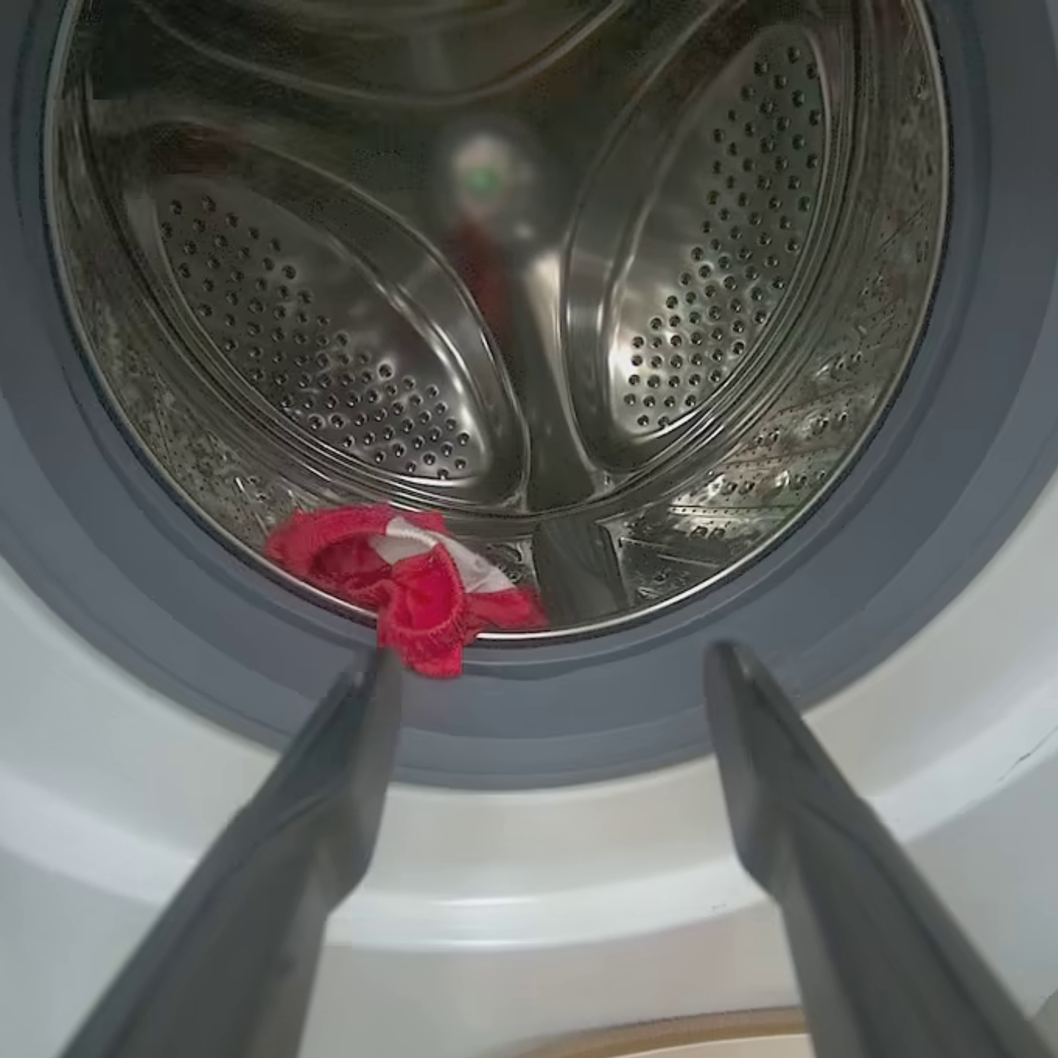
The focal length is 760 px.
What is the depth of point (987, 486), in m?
0.24
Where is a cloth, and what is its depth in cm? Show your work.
Location: (374, 554)
Opposite edges: (377, 619), (446, 530)
Size in pixels = √((446 - 377)² + (619 - 530)²) = 113 px
Real size ≈ 5.0 cm
Distance from the camera = focal length · real size / size in pixels = 760 · 5.0 / 113 = 33.6 cm
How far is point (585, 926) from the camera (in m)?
0.33
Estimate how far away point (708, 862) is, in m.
0.34
